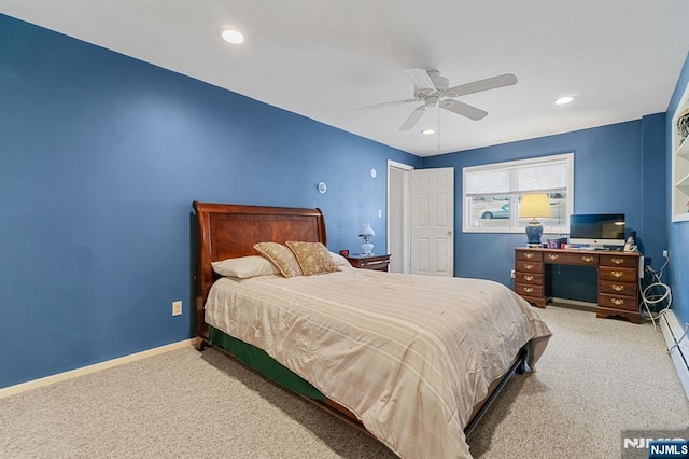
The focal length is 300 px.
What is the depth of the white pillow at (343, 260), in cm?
348.2
